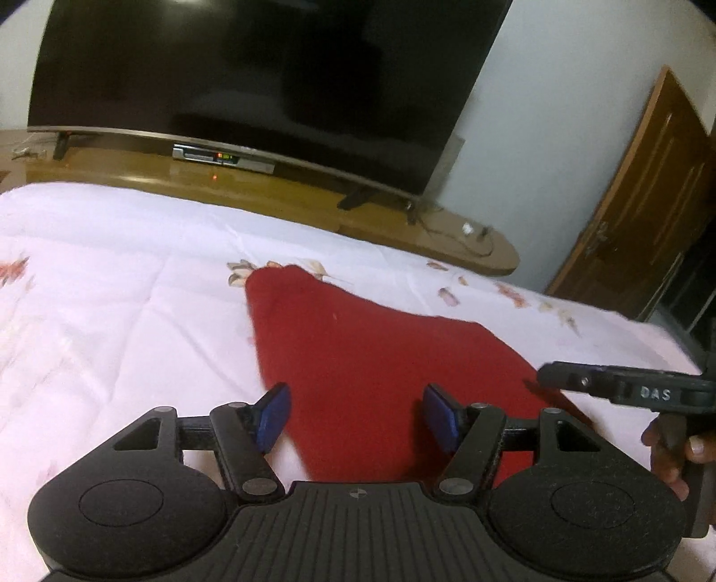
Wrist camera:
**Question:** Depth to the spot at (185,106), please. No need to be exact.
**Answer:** Estimated at 22 in.

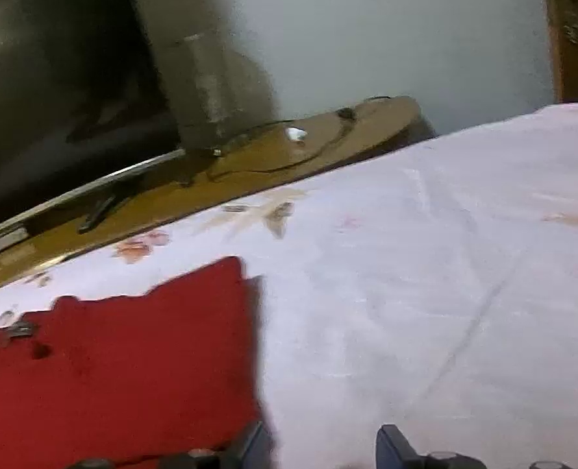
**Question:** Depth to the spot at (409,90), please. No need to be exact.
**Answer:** Estimated at 47 in.

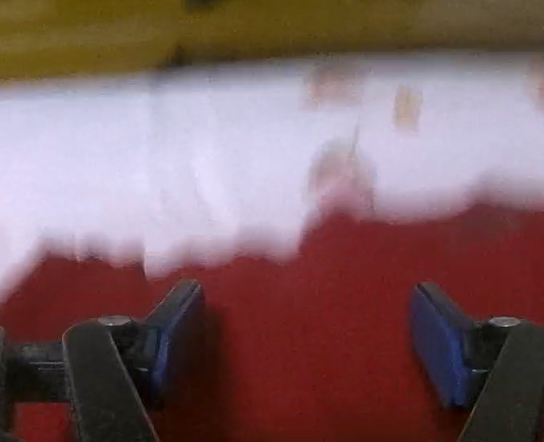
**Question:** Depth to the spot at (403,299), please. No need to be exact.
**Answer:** Estimated at 7 in.

